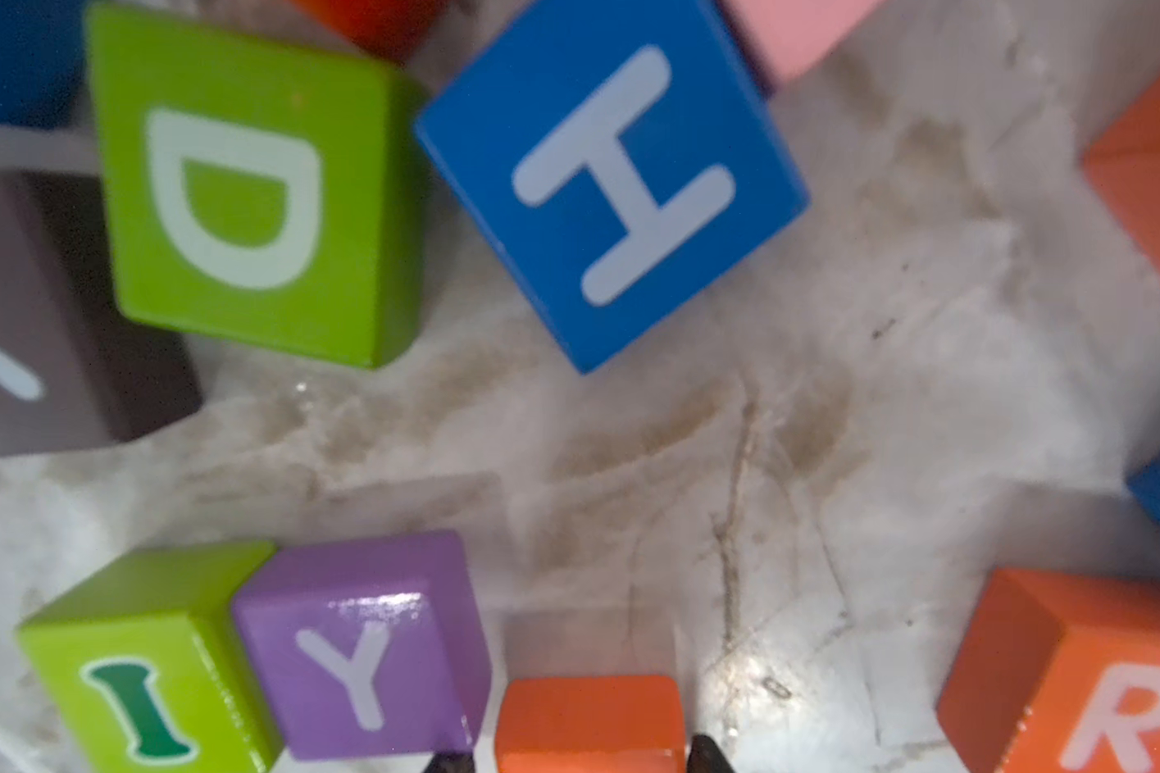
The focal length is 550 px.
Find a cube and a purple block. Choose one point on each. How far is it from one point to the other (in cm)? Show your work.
Cube: at (266, 172), depth ≈ 5.6 cm
Purple block: at (359, 626), depth ≈ 7.5 cm
Difference in the image plane ≈ 4.9 cm
Depth difference = 7.5 − 5.6 = 1.9 cm
Total distance = √(difference in the image plane² + depth difference²) = √(4.9² + 1.9²) = 5.3 cm
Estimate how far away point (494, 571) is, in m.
0.089
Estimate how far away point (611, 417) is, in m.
0.079
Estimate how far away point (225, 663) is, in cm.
7.6
